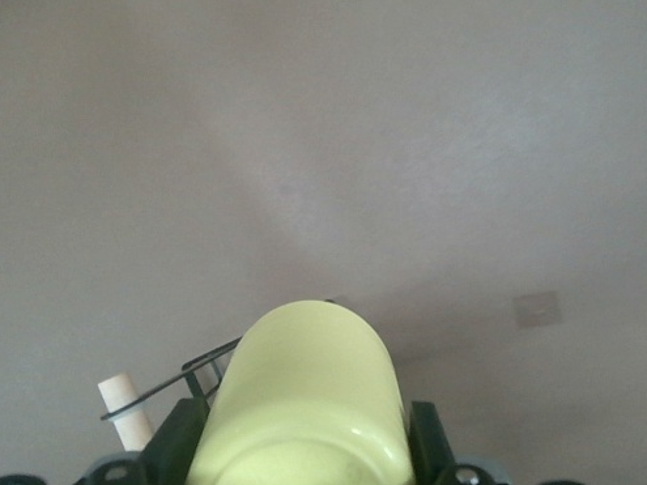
1. So how far away from us is the yellow cup at (x=301, y=435) in this picture?
It's 4.7in away.
2. So how far away from us is the surface at (x=153, y=326) in this picture?
It's 16.4in away.
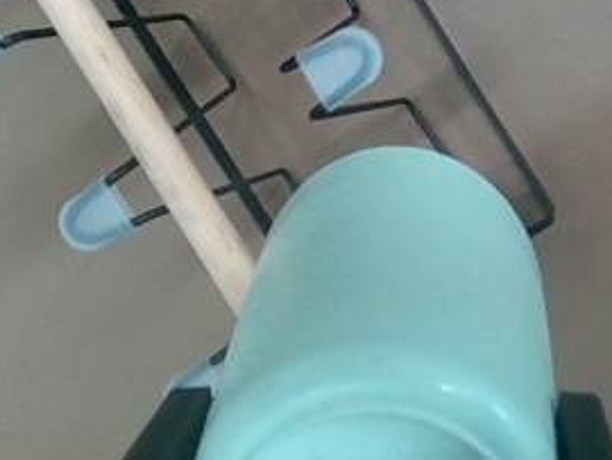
3. So how far away from us is the cup at (x=375, y=429) in this picture?
It's 5.0in away.
4. So how far away from us is the surface at (x=12, y=320) in this picture?
It's 20.8in away.
